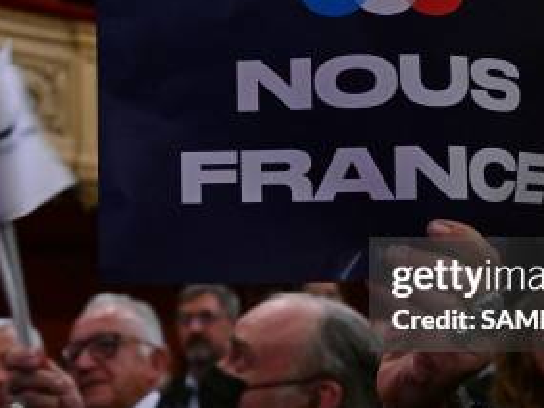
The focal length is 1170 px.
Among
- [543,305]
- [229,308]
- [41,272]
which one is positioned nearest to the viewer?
[543,305]

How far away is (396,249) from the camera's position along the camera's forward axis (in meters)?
1.38

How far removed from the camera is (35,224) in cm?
815

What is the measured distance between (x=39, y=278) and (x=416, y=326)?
7.83m

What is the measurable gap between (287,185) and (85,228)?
23.0ft

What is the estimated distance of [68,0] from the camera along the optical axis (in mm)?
8133

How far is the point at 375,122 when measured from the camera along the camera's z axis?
1471mm

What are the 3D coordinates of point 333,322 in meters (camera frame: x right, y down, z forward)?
(0.12, 0.23, 2.30)

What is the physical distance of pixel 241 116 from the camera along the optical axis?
58.7 inches

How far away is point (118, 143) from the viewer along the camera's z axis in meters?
1.50

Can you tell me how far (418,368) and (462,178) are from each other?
0.26m

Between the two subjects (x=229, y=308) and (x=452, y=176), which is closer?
(x=452, y=176)

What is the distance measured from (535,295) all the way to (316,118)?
37cm

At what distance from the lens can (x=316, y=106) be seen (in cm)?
149

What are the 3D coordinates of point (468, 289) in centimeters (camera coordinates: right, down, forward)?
(22, 9, 130)

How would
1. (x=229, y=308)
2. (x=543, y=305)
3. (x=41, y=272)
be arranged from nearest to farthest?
1. (x=543, y=305)
2. (x=229, y=308)
3. (x=41, y=272)

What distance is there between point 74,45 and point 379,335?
22.0 feet

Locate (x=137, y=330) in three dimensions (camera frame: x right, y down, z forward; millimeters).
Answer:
(-420, 393, 3671)

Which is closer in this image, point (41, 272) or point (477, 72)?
point (477, 72)

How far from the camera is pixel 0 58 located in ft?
6.71

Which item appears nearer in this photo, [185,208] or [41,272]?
[185,208]

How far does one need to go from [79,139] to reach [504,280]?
650 centimetres

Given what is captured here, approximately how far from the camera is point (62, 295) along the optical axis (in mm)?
8940
